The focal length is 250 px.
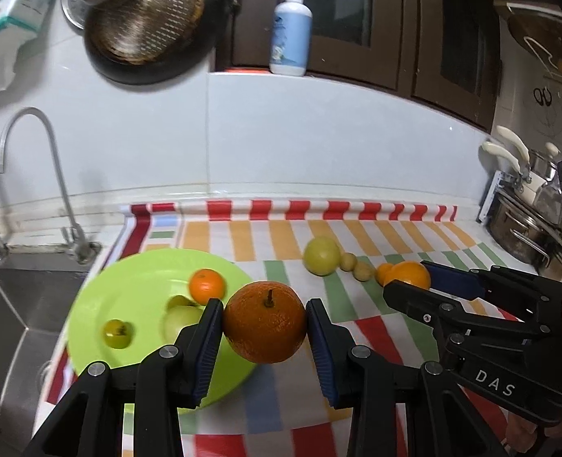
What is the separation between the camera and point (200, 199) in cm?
39.6

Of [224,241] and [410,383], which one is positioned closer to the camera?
[410,383]

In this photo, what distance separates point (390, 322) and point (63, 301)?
1.451 ft

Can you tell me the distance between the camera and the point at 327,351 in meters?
0.079

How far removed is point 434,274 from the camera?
157 millimetres

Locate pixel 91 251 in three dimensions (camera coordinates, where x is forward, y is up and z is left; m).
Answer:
(0.328, -0.034, 0.312)

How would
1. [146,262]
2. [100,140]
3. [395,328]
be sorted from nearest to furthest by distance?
1. [395,328]
2. [146,262]
3. [100,140]

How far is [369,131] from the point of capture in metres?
0.407

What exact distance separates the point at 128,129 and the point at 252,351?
38.8 cm

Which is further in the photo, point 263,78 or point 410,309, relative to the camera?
point 263,78

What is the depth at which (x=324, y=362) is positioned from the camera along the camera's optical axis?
7.9 centimetres

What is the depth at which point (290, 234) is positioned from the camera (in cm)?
40.9

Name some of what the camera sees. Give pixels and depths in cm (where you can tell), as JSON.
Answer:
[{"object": "lime green plate", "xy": [137, 282], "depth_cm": 26.5}, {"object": "pump bottle", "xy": [290, 33], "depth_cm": 30.1}, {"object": "dark pan", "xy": [149, 25]}, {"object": "stem", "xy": [270, 298], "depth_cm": 10.2}, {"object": "tall faucet", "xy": [59, 176], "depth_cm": 24.5}, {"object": "steel sink", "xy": [2, 319]}]

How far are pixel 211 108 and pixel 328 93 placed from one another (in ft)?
0.614

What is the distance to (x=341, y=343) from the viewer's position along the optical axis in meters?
0.083

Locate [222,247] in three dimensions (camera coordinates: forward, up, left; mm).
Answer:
(362, -28, 86)

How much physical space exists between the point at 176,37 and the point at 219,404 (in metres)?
0.416

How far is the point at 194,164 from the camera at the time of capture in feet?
1.258
